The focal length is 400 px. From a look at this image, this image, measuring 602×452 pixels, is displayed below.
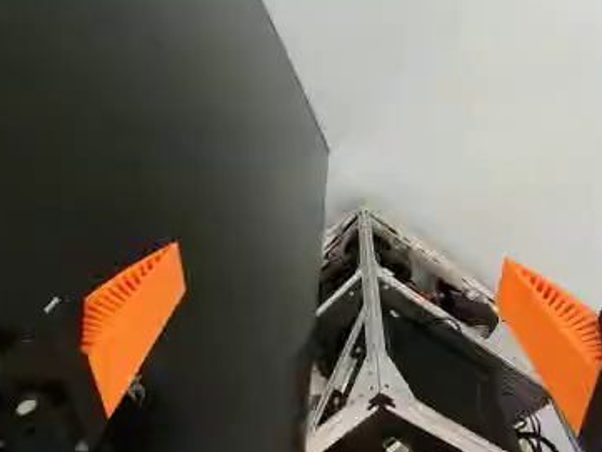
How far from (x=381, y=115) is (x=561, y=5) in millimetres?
429

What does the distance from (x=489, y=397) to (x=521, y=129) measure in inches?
22.27

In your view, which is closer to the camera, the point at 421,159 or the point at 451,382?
the point at 451,382

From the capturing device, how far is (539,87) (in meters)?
0.801

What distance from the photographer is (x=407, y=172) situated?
934 mm

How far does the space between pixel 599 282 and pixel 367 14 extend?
95.2cm

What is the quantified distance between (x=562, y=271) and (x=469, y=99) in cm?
56.5

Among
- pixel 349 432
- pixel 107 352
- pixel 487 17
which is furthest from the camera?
pixel 487 17

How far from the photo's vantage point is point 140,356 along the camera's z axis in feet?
0.515

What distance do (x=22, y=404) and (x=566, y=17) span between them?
3.223 ft

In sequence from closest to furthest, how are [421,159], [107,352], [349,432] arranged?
1. [107,352]
2. [349,432]
3. [421,159]

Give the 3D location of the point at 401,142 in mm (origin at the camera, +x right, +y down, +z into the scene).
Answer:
(231, -192, 896)

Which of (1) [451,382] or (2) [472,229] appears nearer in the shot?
(1) [451,382]

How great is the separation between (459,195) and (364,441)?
0.591 m

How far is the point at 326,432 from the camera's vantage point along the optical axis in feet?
1.908

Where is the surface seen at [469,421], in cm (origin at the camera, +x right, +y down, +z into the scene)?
(26.5, 30.4, 64.5)

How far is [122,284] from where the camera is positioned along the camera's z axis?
6.15 inches

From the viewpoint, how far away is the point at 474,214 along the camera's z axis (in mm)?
974

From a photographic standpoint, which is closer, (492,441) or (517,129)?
(492,441)

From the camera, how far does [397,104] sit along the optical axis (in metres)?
0.851

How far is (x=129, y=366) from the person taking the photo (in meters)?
0.149

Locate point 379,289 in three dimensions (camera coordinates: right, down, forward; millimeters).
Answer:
(142, 113, 730)

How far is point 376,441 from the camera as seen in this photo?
608 millimetres
